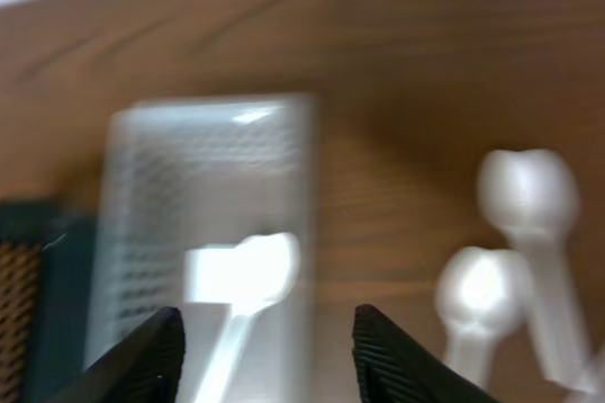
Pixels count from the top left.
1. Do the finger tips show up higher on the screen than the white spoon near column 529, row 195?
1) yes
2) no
2)
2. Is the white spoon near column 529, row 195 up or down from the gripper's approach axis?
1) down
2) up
1)
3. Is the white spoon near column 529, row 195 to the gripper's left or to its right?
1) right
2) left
1)
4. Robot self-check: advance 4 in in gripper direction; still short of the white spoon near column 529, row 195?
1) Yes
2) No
1)
